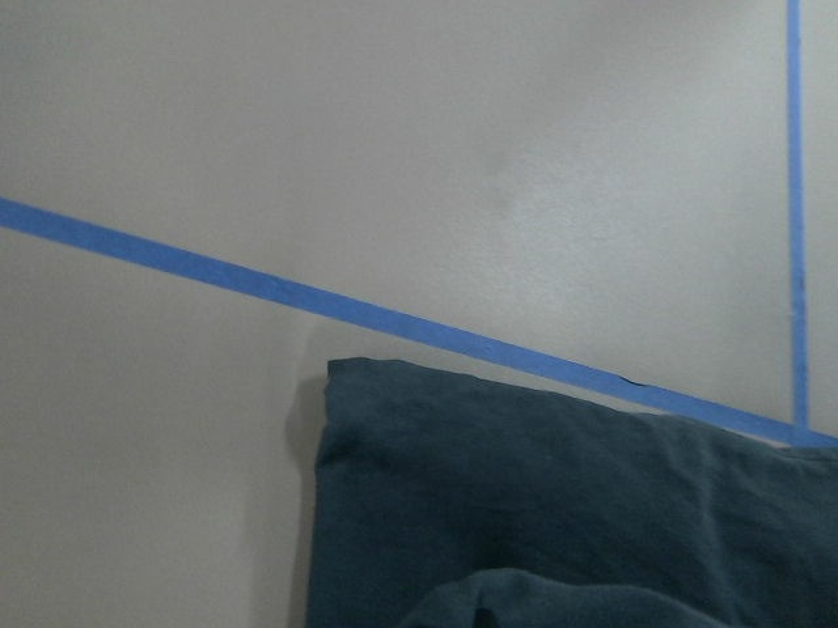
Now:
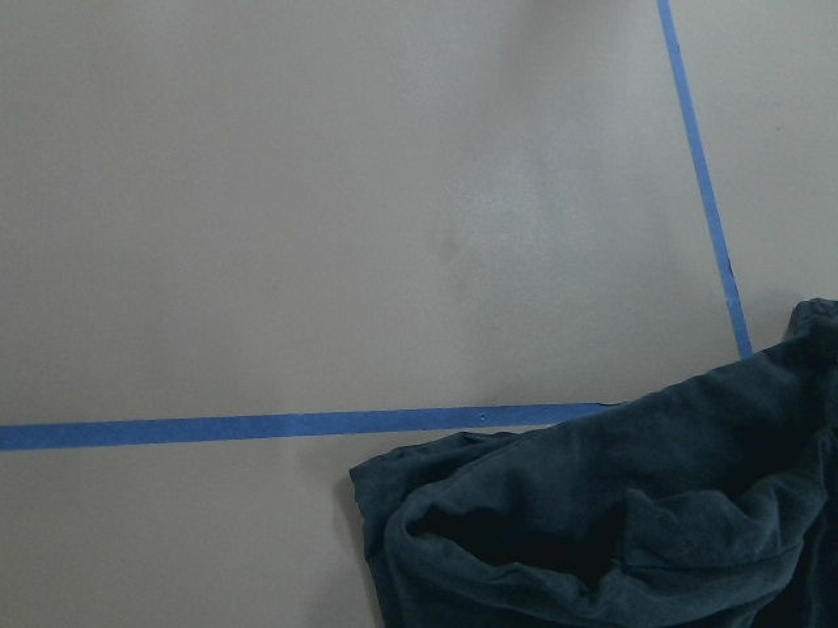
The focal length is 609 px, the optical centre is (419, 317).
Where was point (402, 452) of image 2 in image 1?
[387, 356]
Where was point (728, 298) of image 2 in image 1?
[793, 313]
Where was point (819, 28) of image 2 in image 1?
out of view
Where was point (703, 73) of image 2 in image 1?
[820, 76]
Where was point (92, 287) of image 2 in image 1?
[95, 76]
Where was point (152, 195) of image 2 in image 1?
[191, 5]
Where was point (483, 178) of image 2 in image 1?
[557, 103]
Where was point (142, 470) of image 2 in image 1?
[88, 283]
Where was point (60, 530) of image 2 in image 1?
out of view
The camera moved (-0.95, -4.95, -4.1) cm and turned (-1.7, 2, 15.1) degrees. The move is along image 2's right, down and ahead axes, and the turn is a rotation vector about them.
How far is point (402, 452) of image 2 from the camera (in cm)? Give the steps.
Same point in image 1: (387, 356)
Lens distortion: small
With the camera's turn undone = (387, 356) rotated by (1.7, -2, -15.1) degrees = (375, 348)
Shift in y = 348 − 452 = -104 px
Pixels from centre = 348 − 317 = 31 px
Depth = (focal length × move down − pixels from centre × move ahead) ÷ shift = (609 × (-4.95) − 31 × (-4.1)) ÷ (-104) = (-3014.55 − (-127.1)) ÷ (-104) = -2887.45 ÷ (-104) = 27.8 cm
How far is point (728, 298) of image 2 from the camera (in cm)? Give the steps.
Same point in image 1: (793, 313)
Lens distortion: small
With the camera's turn undone = (793, 313) rotated by (1.7, -2, -15.1) degrees = (750, 202)
Shift in y = 202 − 298 = -96 px
Pixels from centre = 202 − 317 = -115 px
Depth = (focal length × move down − pixels from centre × move ahead) ÷ shift = (609 × (-4.95) − (-115) × (-4.1)) ÷ (-96) = (-3014.55 − 471.5) ÷ (-96) = -3486.05 ÷ (-96) = 36.3 cm
